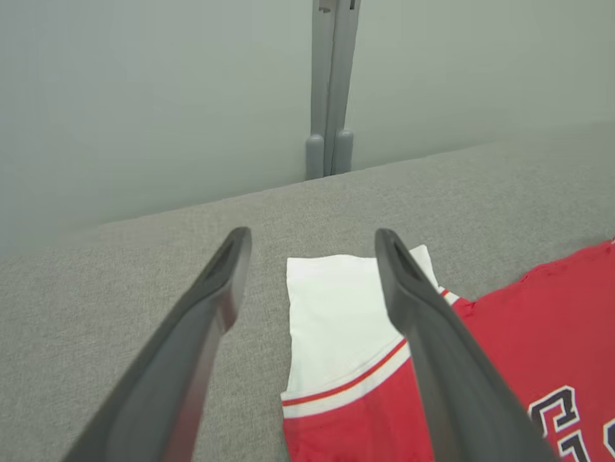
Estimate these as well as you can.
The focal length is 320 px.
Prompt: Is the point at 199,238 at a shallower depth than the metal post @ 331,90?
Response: Yes.

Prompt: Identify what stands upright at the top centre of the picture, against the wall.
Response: It is a pair of grey posts, close together, that look like metal legs or supports.

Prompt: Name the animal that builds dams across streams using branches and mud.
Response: The beaver

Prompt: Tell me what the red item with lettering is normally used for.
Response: Wearing as clothing

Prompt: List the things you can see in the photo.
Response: A red and white garment with lettering, a grey textured surface, two grey upright posts, a plain pale wall and two dark gripper fingers.

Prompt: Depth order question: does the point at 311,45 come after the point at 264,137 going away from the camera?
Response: No.

